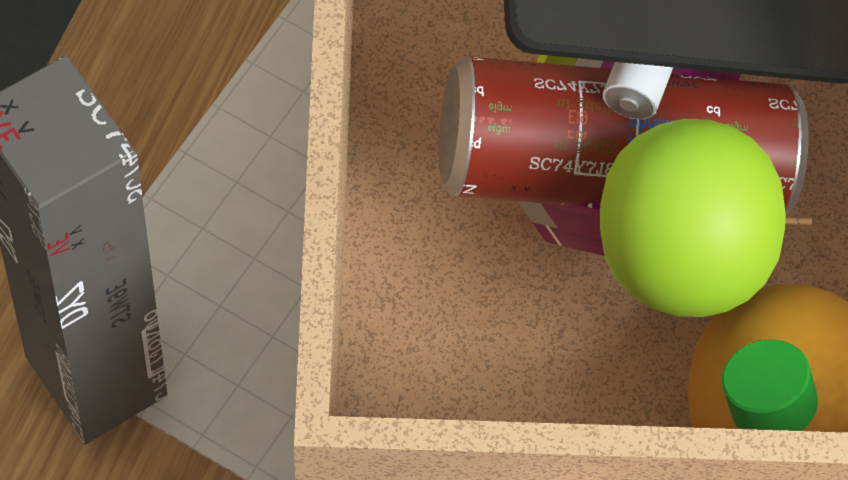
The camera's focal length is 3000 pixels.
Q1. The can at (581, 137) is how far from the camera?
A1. 111.7 cm

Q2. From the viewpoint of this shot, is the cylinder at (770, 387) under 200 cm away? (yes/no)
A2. yes

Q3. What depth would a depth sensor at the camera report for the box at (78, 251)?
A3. 102.2 cm

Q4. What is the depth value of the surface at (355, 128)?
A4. 122.3 cm

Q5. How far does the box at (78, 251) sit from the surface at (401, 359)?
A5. 19.5 cm

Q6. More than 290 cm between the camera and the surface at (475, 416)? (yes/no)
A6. no

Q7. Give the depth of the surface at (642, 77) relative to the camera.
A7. 110.5 cm

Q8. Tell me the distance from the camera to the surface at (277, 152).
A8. 121.9 cm

